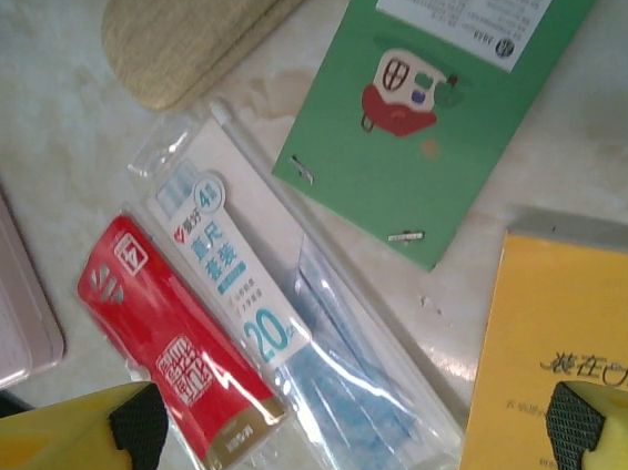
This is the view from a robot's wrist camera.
> If a sensor reports each object's distance from the lens in meters, which reading would be higher, the book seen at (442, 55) or the red packet seen at (153, 319)?
the red packet
> Measured horizontally, which is nearer the left border of the photo: the red packet seen at (153, 319) or the book?
the red packet
> Compared with the book, which side edge of the frame is the red packet seen at (153, 319) farther from, right or left?
right
> Pulling a blind down over this picture from the top, which disappears first: the red packet seen at (153, 319) or the book?
the book
> If depth is the z coordinate along the optical axis, pointing away from the lens, is the depth of the red packet seen at (153, 319) lower than that of the book?
no
> Scanning the photo from top to bottom, do you reach the book after the red packet seen at (153, 319)?
no
